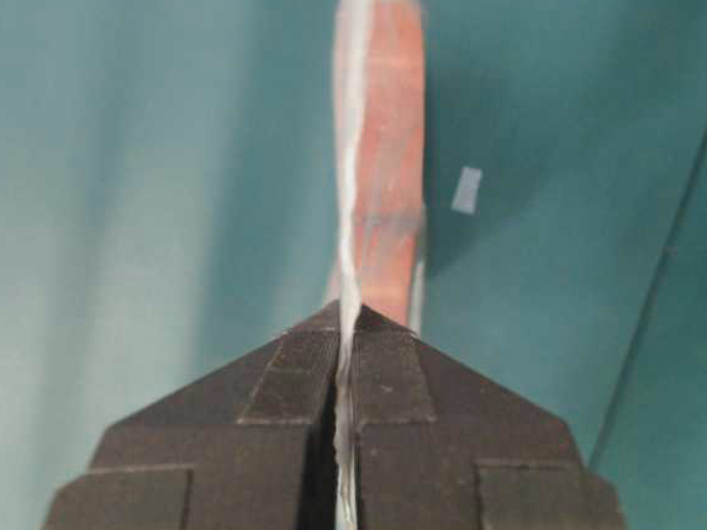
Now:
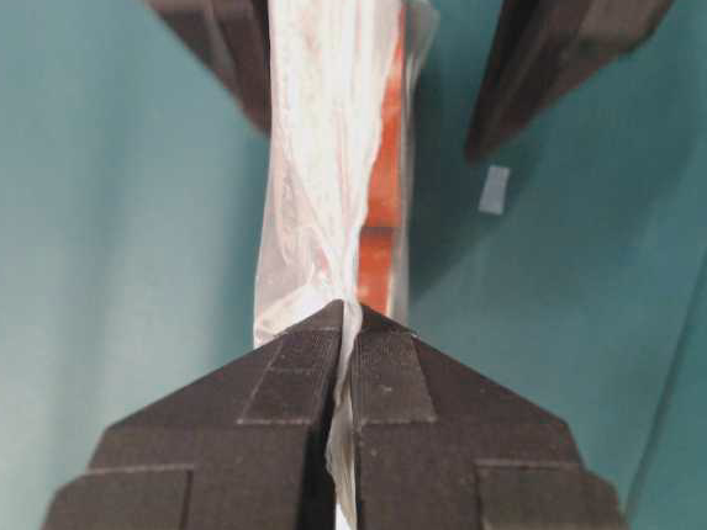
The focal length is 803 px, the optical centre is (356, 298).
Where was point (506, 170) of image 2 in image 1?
[479, 172]
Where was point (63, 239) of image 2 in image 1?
[55, 231]
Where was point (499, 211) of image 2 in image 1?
[471, 210]
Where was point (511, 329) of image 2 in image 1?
[480, 325]
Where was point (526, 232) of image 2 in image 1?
[496, 234]
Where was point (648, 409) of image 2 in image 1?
[606, 403]
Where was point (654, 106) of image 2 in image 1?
[616, 119]
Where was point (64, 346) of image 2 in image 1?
[53, 334]
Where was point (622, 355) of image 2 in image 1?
[583, 351]
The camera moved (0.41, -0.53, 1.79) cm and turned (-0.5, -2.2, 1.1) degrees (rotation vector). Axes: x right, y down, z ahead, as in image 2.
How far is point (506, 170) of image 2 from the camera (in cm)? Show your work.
Match in image 1: (479, 172)
Lens distortion: small
Without the rotation = (479, 172) rotated by (0.5, 2.2, -1.1) degrees = (508, 161)
Shift in y = 161 − 170 = -9 px, too small to triangulate
Depth ≈ 30.5 cm
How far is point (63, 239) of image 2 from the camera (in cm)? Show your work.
Match in image 1: (55, 231)
Lens distortion: small
Without the rotation = (55, 231) rotated by (0.5, 2.2, -1.1) degrees = (88, 230)
Shift in x = 88 − 63 = 25 px
Pixels from centre = 88 − 356 = -268 px
Depth = (focal length × move right − pixels from centre × move ahead) ÷ shift = (803 × 0.41 − (-268) × 1.79) ÷ 25 = (329.23 − (-479.72)) ÷ 25 = 808.95 ÷ 25 = 32.4 cm
